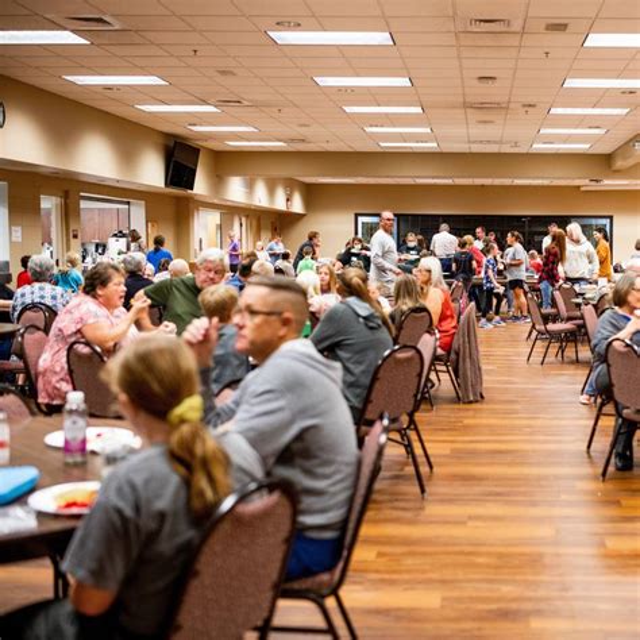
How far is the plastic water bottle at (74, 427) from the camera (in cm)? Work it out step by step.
Opposite edges: (74, 390), (74, 464)
Physical span: about 21.8 cm
Apparent span = 464 - 390 = 74 px
Focal length: about 990 px
Distance from the camera = focal length * physical span / apparent span = 990 * 21.8 / 74 = 291.6 cm
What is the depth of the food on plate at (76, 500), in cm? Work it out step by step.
Opposite edges: (56, 498), (95, 500)
Physical span: about 9.6 cm
Apparent span = sqrt((95 - 56)^2 + (500 - 498)^2) = 39 px
Distance from the camera = focal length * physical span / apparent span = 990 * 9.6 / 39 = 243.7 cm
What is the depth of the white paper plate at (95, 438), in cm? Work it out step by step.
Opposite edges: (43, 440), (141, 440)
Physical span: about 31.0 cm
Apparent span = 141 - 43 = 98 px
Distance from the camera = focal length * physical span / apparent span = 990 * 31.0 / 98 = 313.2 cm
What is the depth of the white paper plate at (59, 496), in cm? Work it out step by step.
Opposite edges: (26, 501), (96, 496)
Physical span: about 17.4 cm
Apparent span = sqrt((96 - 26)^2 + (501 - 496)^2) = 70 px
Distance from the camera = focal length * physical span / apparent span = 990 * 17.4 / 70 = 246.1 cm
